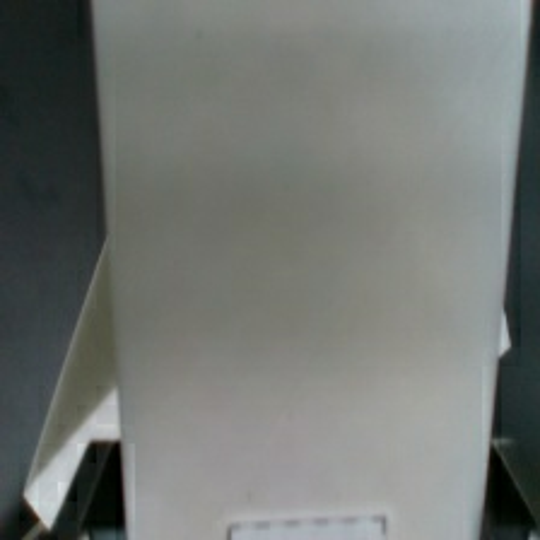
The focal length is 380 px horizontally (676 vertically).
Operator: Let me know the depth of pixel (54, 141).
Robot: The depth is 20.6 cm.
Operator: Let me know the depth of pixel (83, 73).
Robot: The depth is 20.0 cm.
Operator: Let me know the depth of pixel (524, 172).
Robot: The depth is 25.4 cm.
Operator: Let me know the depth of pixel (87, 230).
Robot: The depth is 22.0 cm.
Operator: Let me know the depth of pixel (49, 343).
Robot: The depth is 23.1 cm.
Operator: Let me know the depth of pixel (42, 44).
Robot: The depth is 19.4 cm.
